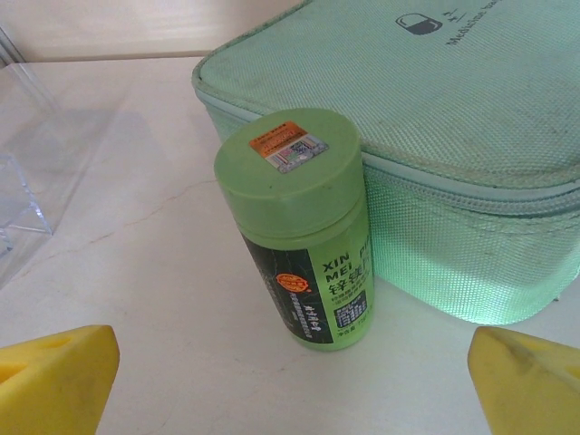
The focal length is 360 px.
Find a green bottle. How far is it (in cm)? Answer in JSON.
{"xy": [288, 169], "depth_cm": 11.0}
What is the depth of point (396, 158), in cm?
13.0
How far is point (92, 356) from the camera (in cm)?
8.4
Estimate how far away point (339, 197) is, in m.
0.110
